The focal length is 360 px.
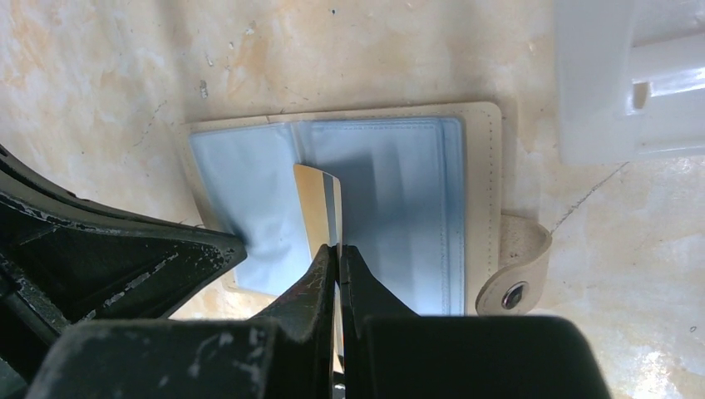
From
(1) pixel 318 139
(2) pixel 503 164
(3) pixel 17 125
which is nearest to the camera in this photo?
(2) pixel 503 164

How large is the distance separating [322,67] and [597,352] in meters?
0.16

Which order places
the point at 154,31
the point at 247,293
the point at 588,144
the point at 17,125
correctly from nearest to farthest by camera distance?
the point at 588,144, the point at 154,31, the point at 247,293, the point at 17,125

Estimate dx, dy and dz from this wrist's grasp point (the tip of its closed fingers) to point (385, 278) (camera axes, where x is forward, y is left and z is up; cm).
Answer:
(2.0, -1.9, -1.5)

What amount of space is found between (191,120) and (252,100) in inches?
1.80

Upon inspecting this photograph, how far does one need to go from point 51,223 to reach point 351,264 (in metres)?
0.12

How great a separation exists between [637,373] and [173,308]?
7.89 inches

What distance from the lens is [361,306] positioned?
0.08 m

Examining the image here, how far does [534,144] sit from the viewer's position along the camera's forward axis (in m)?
0.12

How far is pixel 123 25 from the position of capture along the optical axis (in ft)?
0.63

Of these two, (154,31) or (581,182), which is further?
(154,31)

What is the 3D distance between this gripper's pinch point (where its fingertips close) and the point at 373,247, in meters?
0.02

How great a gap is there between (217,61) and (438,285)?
0.482ft

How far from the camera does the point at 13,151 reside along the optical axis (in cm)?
30.5

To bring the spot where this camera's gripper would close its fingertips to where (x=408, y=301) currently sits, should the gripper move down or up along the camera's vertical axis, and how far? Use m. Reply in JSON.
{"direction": "down", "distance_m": 0.026}

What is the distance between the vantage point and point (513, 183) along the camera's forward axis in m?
0.13

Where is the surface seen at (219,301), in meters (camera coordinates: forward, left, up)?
(0.240, 0.089, -0.067)

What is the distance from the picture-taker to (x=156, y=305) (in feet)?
0.56

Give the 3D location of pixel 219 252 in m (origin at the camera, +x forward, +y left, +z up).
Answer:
(0.187, 0.069, -0.026)

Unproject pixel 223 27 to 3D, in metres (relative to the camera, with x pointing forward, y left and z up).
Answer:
(0.164, 0.059, 0.080)

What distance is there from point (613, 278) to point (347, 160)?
0.11 metres

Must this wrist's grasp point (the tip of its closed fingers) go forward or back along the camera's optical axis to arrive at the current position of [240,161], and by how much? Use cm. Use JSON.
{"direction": "forward", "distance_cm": 3.7}

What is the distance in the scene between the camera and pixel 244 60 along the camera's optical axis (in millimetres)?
164

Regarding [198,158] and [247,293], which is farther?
[247,293]

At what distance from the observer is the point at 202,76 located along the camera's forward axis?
0.18 metres

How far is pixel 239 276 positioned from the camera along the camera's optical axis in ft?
0.72

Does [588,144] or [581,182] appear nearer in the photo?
[588,144]
